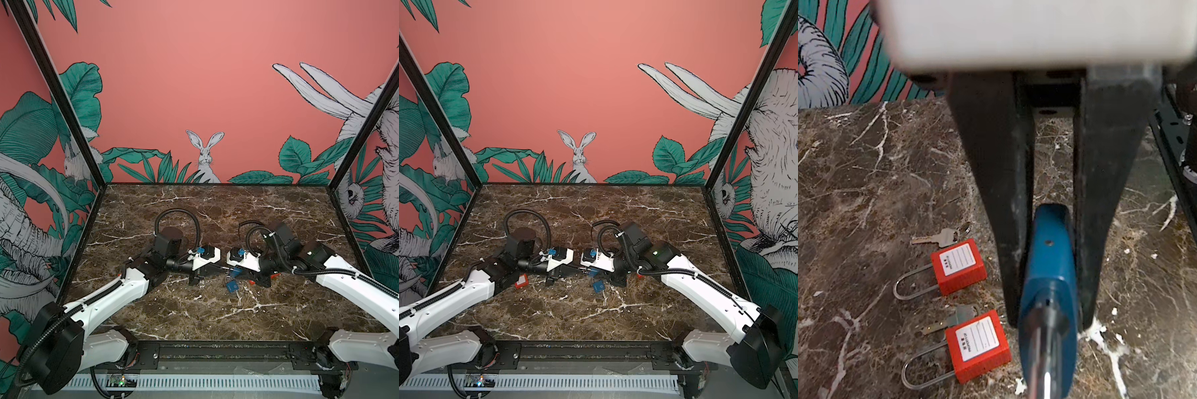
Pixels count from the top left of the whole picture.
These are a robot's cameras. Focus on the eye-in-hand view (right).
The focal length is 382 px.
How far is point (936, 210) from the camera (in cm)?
44.9
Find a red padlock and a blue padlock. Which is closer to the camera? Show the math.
Red padlock: pixel (957, 267), depth ~ 36.5 cm
Blue padlock: pixel (1047, 261), depth ~ 10.8 cm
Depths: 10.8 < 36.5
Closer to the camera: blue padlock
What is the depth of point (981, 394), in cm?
30.1
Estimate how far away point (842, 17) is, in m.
0.62
